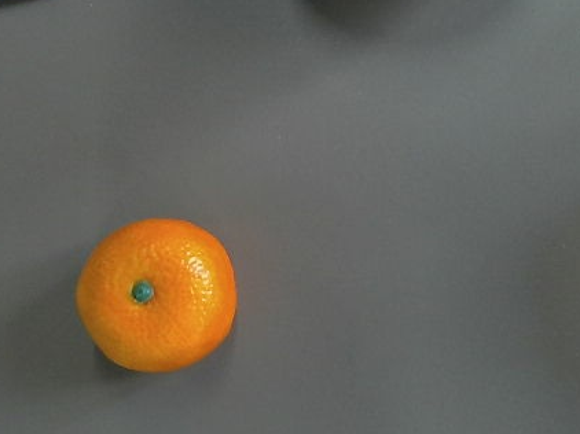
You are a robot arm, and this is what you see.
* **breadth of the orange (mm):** 71
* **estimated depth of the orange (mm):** 278
